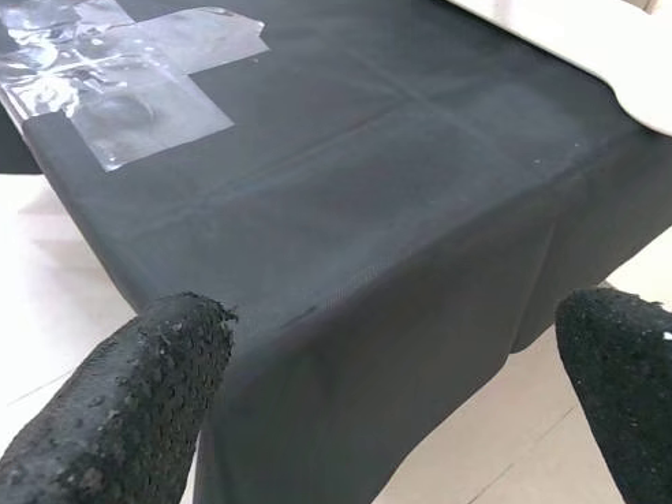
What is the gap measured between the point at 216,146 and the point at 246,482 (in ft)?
0.511

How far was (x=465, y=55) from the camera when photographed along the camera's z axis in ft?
1.123

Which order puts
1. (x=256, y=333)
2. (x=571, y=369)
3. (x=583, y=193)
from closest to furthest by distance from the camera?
(x=571, y=369)
(x=256, y=333)
(x=583, y=193)

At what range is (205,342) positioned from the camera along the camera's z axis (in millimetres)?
89

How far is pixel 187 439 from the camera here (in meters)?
0.082

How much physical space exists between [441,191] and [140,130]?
153 mm

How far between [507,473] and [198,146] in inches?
31.93

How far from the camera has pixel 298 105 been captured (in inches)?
11.77

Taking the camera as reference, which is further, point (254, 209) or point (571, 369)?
point (254, 209)

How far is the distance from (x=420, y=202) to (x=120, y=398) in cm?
21.2

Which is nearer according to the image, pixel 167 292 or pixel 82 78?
pixel 167 292

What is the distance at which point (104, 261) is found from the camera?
0.768ft

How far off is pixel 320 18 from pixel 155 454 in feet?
1.111

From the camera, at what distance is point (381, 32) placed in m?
0.353

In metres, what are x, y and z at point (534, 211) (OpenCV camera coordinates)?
(0.100, -0.020, 0.275)

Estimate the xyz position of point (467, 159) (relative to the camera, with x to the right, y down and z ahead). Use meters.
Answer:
(0.067, -0.047, 0.282)

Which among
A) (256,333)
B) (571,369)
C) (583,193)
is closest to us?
(571,369)

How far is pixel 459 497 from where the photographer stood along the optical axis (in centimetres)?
84.5

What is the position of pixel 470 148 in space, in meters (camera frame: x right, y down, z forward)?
(0.070, -0.054, 0.287)

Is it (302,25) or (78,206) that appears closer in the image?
(78,206)

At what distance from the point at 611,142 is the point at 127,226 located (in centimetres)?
25.3

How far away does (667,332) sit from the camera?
7.2cm

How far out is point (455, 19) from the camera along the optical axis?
370mm
